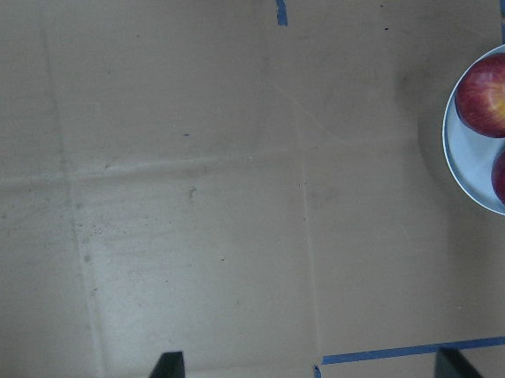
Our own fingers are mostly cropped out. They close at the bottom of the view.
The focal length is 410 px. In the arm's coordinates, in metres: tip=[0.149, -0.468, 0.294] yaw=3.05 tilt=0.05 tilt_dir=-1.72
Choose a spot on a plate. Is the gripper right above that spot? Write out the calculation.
Plate: pixel (470, 152)
Spot straight below the gripper: (288, 253)
Offset right in the picture ≈ 0.198 m
Offset up in the picture ≈ 0.108 m
Picture right, in the arm's axes = (cos(yaw), sin(yaw)) = (cos(3.05), sin(3.05)) = (-0.996, 0.091)
Picture up, in the arm's axes = (-sin(yaw), cos(yaw)) = (-0.091, -0.996)
Move = offset right × picture right + offset up × picture up = 0.198 × (-0.996, 0.091) + 0.108 × (-0.091, -0.996) = (-0.207, -0.090) m
New position = tip + move = (0.149, -0.468) + (-0.207, -0.090) = (-0.058, -0.558) m
Length of the move = √((-0.207)² + (-0.090)²) = 0.226 m
Lined up (within 0.02 m)? 0.226 ≥ 0.02, so no
